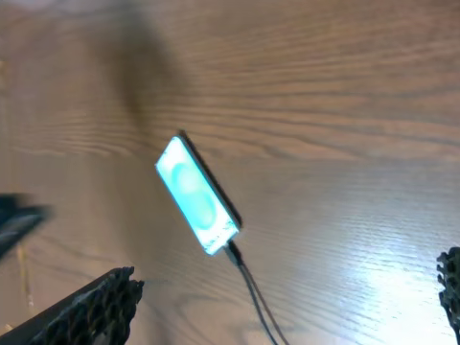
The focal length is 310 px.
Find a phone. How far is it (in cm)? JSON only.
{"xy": [212, 216], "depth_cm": 37.1}
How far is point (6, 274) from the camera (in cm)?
75.4
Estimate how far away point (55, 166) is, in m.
0.612
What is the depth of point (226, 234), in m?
0.361
